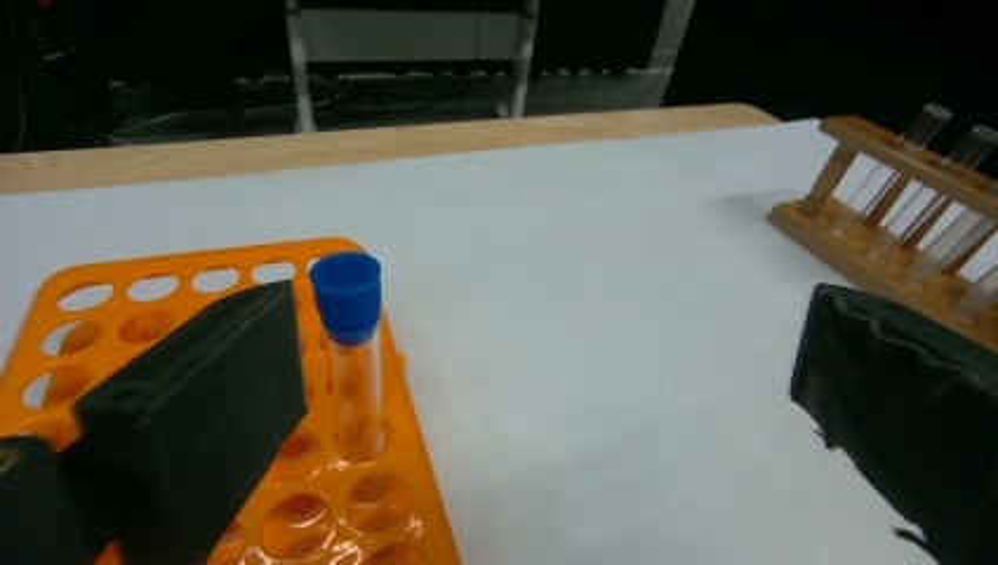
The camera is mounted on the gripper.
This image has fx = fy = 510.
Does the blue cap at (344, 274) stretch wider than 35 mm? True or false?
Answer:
false
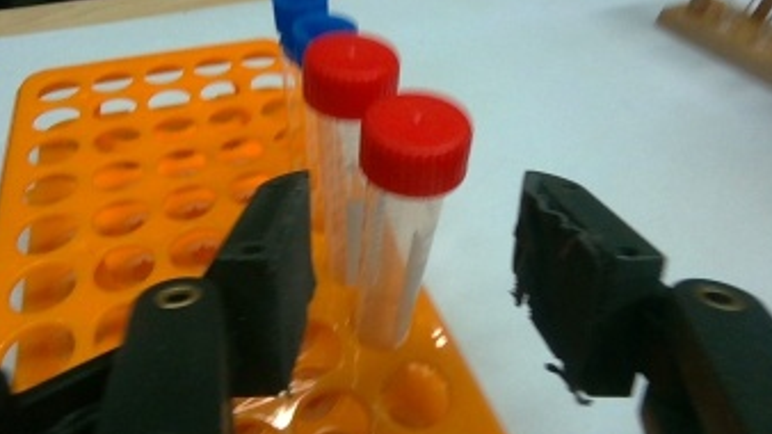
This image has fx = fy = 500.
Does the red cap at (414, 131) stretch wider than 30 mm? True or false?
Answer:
false
